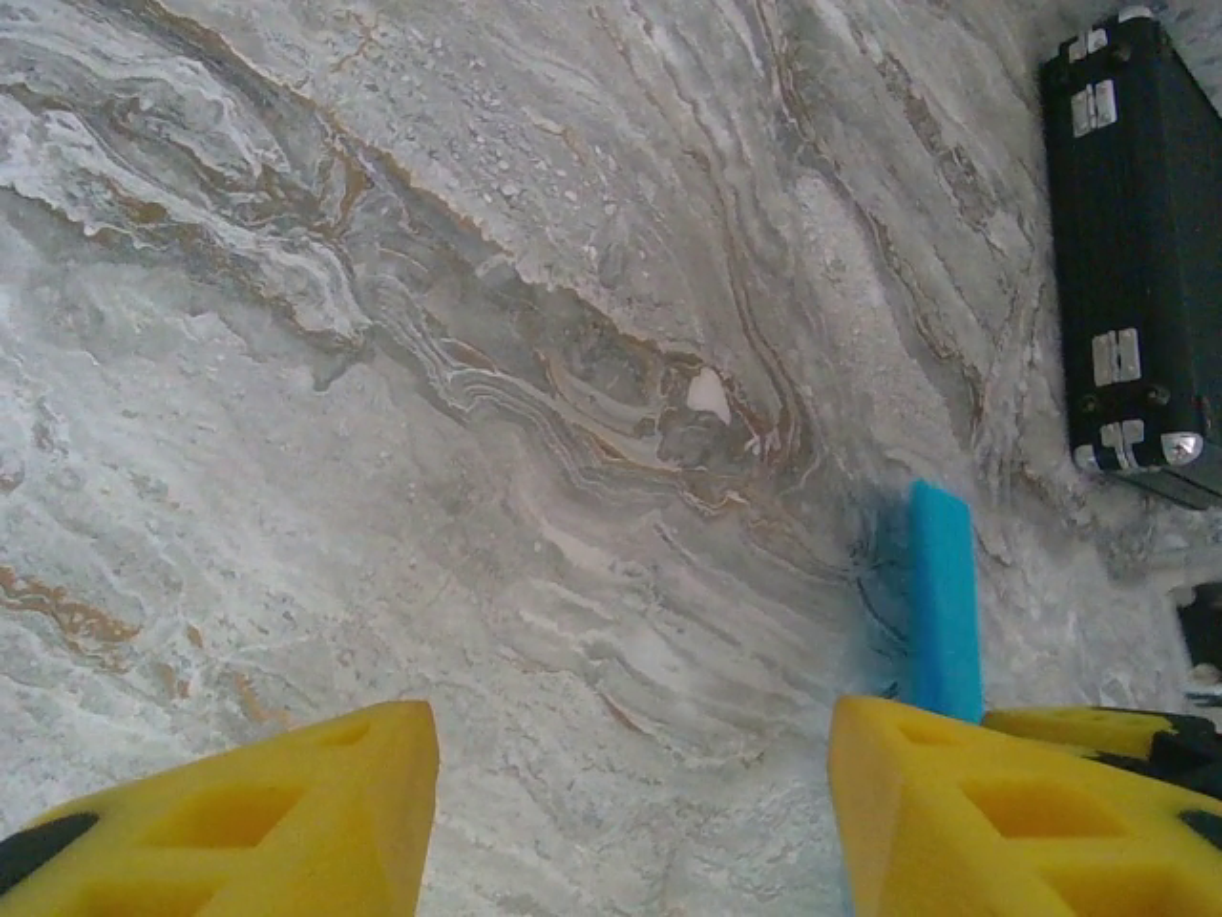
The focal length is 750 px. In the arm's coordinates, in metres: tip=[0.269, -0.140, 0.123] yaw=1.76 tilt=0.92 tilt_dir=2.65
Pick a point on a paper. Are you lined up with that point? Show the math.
Paper: at (938, 595)
Going straight down, the gripper lands at: (336, 687)
Offset right in the image ≈ 0.235 m
Offset up in the image ≈ 0.027 m
Image right, in the arm's axes = (cos(yaw), sin(yaw)) = (cos(1.76), sin(1.76)) = (-0.188, 0.982)
Image up, in the arm's axes = (-sin(yaw), cos(yaw)) = (-0.982, -0.188)
Move = offset right × image right + offset up × image up = 0.235 × (-0.188, 0.982) + 0.027 × (-0.982, -0.188) = (-0.071, 0.226) m
Target = tip + move = (0.269, -0.140) + (-0.071, 0.226) = (0.198, 0.086) m
Distance to move = √((-0.071)² + 0.226²) = 0.237 m
Lined up (within 0.02 m)? 0.237 ≥ 0.02, so no
